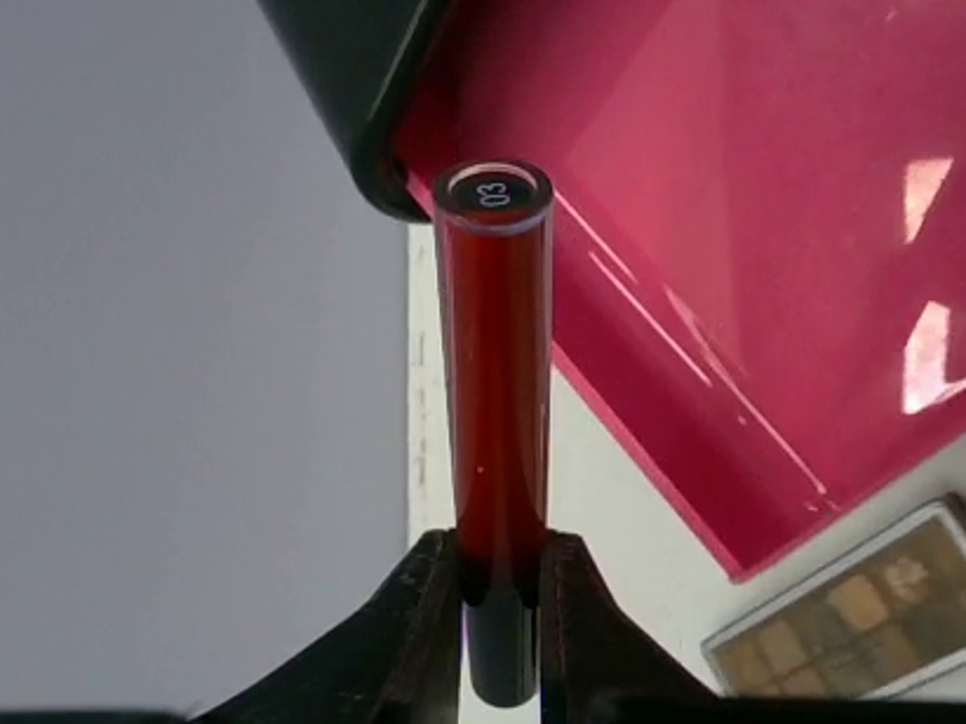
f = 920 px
Quick check: width of the red stick? In millimeters, please. No need to be exact. -> 13
